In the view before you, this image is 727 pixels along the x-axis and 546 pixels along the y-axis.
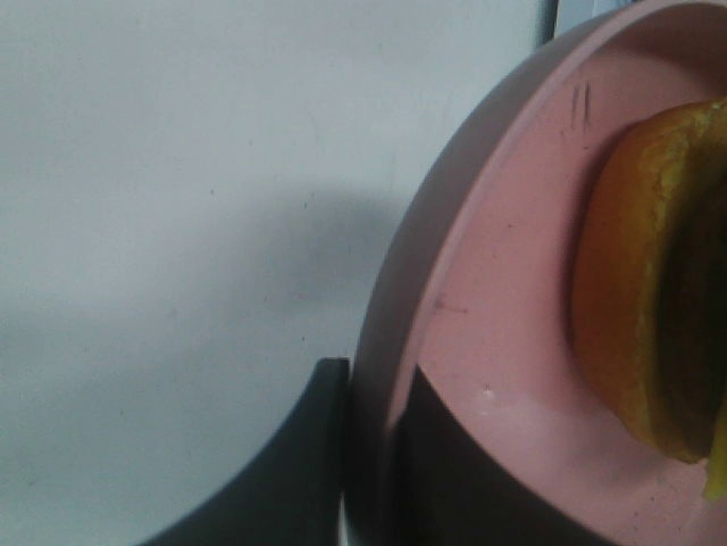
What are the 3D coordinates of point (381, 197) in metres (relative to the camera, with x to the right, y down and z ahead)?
(0.010, -0.034, 0.351)

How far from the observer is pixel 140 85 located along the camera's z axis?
255mm

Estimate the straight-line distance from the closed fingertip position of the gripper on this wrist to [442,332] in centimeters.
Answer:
2.5

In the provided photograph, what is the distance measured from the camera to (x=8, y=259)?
230 mm

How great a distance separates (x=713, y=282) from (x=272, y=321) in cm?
22.3

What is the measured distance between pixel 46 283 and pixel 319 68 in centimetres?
17.4

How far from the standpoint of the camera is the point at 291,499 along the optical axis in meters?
0.068

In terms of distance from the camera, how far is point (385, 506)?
93mm

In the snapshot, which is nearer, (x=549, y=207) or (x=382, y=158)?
(x=549, y=207)

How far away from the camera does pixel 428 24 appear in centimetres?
36.2

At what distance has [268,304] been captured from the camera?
12.13 inches

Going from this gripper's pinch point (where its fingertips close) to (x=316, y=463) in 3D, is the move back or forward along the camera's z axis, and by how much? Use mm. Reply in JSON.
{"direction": "back", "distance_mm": 43}

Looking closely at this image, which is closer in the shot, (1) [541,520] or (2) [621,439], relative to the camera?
(1) [541,520]

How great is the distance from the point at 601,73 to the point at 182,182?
0.641 ft

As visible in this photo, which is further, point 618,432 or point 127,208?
point 127,208

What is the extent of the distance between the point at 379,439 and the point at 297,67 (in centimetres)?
25.0

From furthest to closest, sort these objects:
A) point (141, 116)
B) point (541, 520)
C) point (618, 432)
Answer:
point (141, 116), point (618, 432), point (541, 520)

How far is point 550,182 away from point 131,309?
0.199m

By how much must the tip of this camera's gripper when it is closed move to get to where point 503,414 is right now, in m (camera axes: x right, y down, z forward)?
(0.036, 0.011, 0.026)

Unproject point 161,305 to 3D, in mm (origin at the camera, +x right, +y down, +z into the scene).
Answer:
(-96, 26, 271)

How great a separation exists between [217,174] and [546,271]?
0.599 ft

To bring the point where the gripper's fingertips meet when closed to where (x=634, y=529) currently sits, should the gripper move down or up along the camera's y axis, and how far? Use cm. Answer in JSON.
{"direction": "down", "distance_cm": 5.2}

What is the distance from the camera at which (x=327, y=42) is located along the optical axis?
315 mm

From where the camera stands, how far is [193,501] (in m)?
0.293

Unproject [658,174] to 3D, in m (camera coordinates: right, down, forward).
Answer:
(0.073, -0.019, 0.142)

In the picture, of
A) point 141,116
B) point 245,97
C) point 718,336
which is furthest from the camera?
point 245,97

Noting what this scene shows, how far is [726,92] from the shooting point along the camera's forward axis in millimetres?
160
